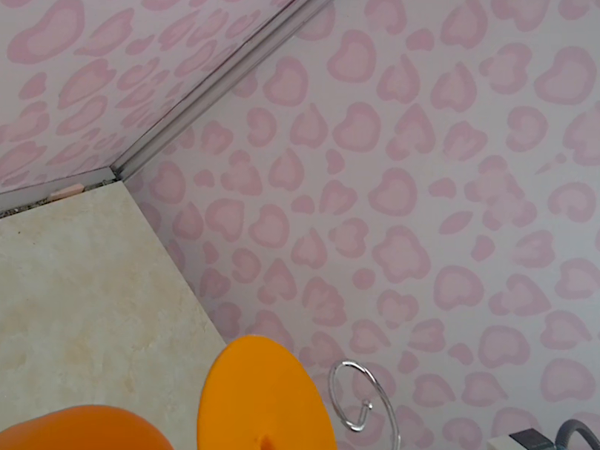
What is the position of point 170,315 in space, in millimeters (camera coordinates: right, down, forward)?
(-200, 128, 734)

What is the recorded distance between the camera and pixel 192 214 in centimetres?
86.0

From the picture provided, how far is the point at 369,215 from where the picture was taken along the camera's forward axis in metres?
0.809

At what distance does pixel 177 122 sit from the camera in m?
0.801

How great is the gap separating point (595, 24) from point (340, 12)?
32.9cm

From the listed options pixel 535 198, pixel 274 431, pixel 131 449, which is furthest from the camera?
pixel 535 198

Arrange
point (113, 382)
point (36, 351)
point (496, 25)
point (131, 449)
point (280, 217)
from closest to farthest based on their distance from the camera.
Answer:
1. point (131, 449)
2. point (36, 351)
3. point (113, 382)
4. point (496, 25)
5. point (280, 217)

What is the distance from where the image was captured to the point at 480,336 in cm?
82.2

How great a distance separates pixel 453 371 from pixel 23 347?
64.3 cm

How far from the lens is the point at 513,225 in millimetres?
778

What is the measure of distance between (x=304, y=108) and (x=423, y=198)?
0.223 m

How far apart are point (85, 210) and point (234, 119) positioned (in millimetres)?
275

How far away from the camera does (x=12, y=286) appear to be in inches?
20.22

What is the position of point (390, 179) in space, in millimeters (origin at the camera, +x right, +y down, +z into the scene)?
(132, -66, 791)

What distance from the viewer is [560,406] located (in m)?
0.823

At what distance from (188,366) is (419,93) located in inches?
19.74

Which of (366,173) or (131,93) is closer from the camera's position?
(131,93)

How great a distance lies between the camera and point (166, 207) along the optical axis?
86.5cm

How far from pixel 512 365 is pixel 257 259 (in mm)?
426

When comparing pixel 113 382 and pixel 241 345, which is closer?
pixel 241 345

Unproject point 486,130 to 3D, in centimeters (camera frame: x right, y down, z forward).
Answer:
(26.0, -12.6, 75.2)

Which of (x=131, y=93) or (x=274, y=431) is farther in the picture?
(x=131, y=93)

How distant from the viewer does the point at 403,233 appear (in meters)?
0.807
